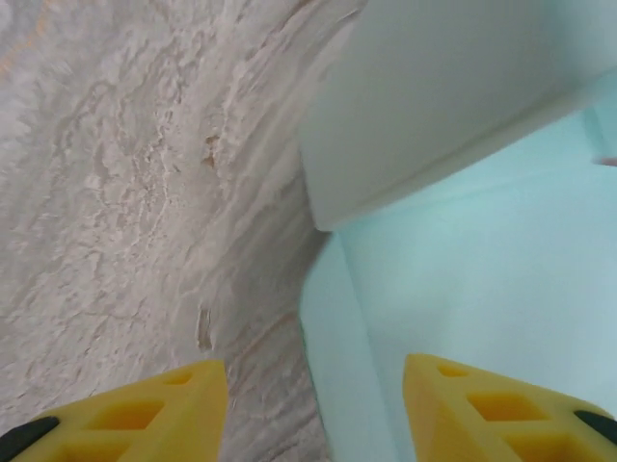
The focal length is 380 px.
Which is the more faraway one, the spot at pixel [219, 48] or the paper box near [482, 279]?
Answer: the paper box near [482, 279]
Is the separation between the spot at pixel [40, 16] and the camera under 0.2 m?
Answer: yes
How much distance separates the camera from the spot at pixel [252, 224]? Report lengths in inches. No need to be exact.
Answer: 6 in
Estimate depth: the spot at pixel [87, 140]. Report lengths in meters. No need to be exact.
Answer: 0.12 m
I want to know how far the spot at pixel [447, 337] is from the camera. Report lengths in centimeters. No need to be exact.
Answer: 20 cm
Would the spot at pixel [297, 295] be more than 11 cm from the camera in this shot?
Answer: yes
